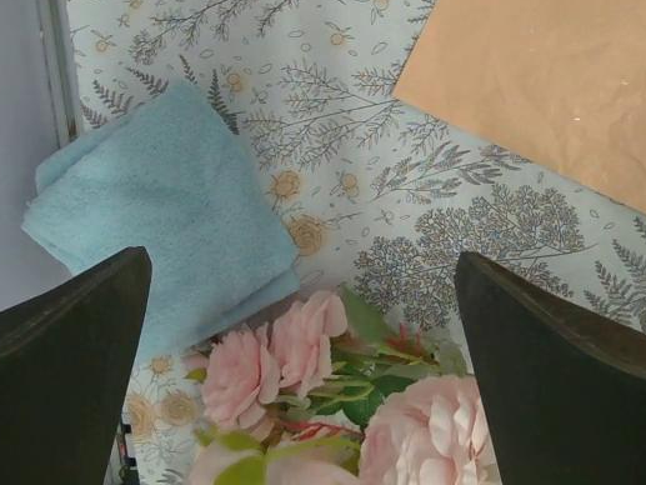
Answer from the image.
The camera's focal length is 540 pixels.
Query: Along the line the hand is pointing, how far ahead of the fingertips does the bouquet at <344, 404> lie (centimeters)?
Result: Around 3.7 cm to go.
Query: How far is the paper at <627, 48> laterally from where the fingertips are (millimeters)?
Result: Roughly 199 mm to the right for the paper at <627, 48>.
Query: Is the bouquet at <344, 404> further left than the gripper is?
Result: no
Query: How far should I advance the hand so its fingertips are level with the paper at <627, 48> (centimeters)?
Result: About 20.1 cm along the axis.
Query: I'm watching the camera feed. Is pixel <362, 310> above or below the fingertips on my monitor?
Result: Pixel <362, 310> appears below the fingertips in the camera image.
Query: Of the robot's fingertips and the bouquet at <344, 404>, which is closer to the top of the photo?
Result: The robot's fingertips are nearer the top of the photo than the bouquet at <344, 404>.
